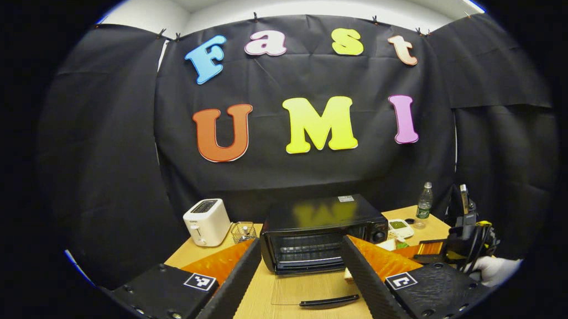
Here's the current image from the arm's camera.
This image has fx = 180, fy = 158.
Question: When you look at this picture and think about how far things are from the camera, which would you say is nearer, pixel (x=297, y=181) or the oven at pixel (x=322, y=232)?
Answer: The oven at pixel (x=322, y=232) is closest.

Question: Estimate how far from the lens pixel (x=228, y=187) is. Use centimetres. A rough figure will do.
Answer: It's roughly 78 centimetres from the lens.

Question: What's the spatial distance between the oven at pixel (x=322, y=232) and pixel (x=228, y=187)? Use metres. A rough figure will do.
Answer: They're about 0.54 metres apart.

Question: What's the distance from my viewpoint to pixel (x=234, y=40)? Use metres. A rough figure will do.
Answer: Somewhere near 0.74 metres.

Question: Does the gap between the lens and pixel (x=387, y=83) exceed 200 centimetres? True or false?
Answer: False.

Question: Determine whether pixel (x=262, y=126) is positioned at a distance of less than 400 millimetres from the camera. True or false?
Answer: False.

